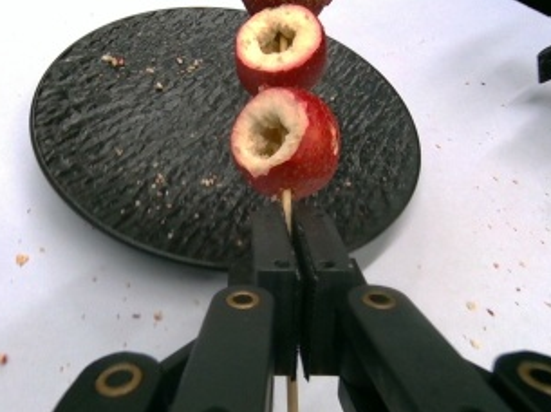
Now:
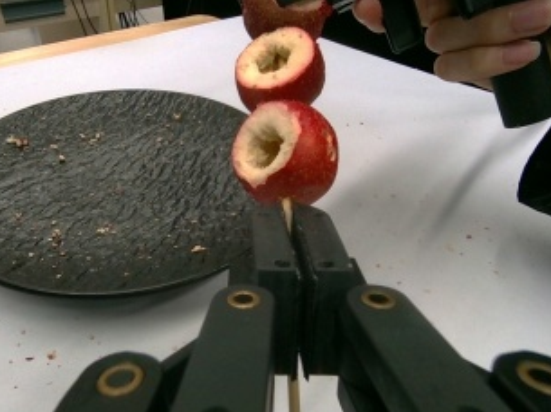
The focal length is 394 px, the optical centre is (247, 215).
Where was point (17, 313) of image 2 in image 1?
[120, 263]
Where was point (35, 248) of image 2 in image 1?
[140, 195]
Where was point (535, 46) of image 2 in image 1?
out of view
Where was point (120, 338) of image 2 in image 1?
hidden
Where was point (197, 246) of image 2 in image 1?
hidden
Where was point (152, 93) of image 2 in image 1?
hidden
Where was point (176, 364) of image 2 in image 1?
on the gripper
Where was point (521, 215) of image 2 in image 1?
out of view
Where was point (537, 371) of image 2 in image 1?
on the gripper
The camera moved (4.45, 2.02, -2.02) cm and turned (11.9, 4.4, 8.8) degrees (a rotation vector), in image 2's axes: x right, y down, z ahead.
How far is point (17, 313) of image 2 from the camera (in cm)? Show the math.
In image 1: (120, 263)
Lens distortion: small
With the camera's turn undone = (120, 263) rotated by (-11.9, -4.4, -8.8) degrees = (94, 375)
Shift in x = 94 - 17 = 77 px
Pixels from centre = 94 - 247 = -153 px
Depth = (focal length · move right - pixels from centre · move ahead) / shift = (394 · 4.45 - (-153) · (-2.02)) / 77 = (1753.3 - 309.06) / 77 = 1444.24 / 77 = 18.8 cm
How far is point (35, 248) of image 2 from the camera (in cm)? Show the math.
In image 1: (140, 195)
Lens distortion: small
With the camera's turn undone = (140, 195) rotated by (-11.9, -4.4, -8.8) degrees = (109, 297)
Shift in x = 109 - 35 = 74 px
Pixels from centre = 109 - 247 = -138 px
Depth = (focal length · move right - pixels from centre · move ahead) / shift = (394 · 4.45 - (-138) · (-2.02)) / 74 = (1753.3 - 278.76) / 74 = 1474.54 / 74 = 19.9 cm
